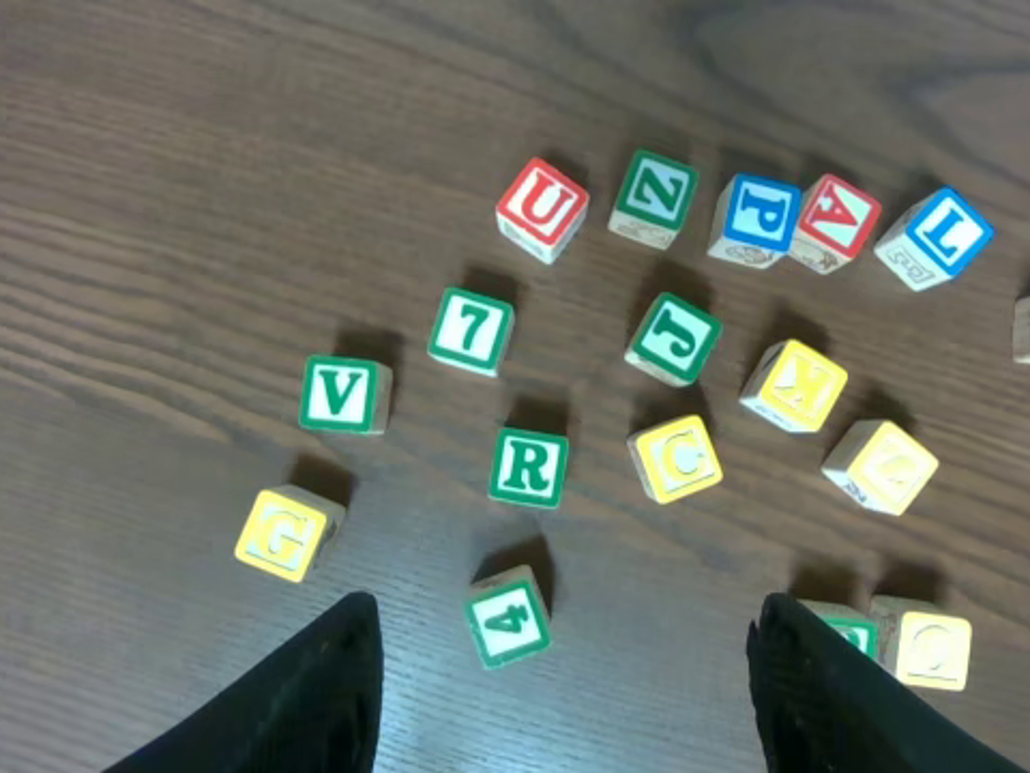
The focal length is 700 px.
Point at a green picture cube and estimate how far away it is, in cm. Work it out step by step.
Location: (677, 333)
Edge pixels: (656, 375), (692, 304)
Apparent span = √((692 - 656)² + (375 - 304)²) = 80 px
Physical span ≈ 3.4 cm
Distance = focal length · physical span / apparent span = 700 · 3.4 / 80 = 29.8 cm
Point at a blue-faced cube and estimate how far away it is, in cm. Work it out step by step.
Location: (930, 245)
Edge pixels: (907, 213), (963, 269)
Apparent span = √((963 - 907)² + (269 - 213)²) = 79 px
Physical span ≈ 3.4 cm
Distance = focal length · physical span / apparent span = 700 · 3.4 / 79 = 30.1 cm
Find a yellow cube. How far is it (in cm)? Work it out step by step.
Location: (672, 449)
Edge pixels: (638, 473), (710, 446)
Apparent span = √((710 - 638)² + (473 - 446)²) = 77 px
Physical span ≈ 3.2 cm
Distance = focal length · physical span / apparent span = 700 · 3.2 / 77 = 29.1 cm
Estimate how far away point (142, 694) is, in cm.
30.7
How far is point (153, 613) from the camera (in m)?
0.309
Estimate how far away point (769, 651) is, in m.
0.090
